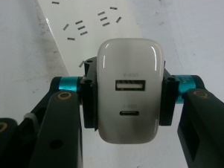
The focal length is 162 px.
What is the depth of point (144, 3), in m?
0.205
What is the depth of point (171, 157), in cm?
19.2
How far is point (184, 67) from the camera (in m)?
0.201
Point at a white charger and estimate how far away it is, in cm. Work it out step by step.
Position in the image: (130, 89)
Edges: (130, 39), (130, 143)
Span in the image = 143 − 39 = 104 px
Actual span ≈ 6.0 cm
Distance = focal length × actual span / span in the image = 162 × 6.0 / 104 = 9.3 cm
